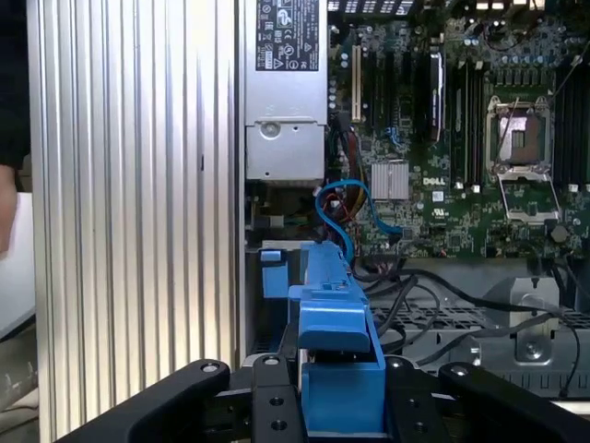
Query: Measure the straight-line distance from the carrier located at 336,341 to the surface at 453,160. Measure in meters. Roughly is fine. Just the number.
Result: 0.38
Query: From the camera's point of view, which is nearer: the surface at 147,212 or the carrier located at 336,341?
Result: carrier located at 336,341
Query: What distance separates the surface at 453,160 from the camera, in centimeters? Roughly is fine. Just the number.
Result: 43
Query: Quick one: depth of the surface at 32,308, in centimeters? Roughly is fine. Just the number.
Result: 52
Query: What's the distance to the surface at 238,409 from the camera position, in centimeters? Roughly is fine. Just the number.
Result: 11
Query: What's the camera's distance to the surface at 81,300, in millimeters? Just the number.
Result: 461
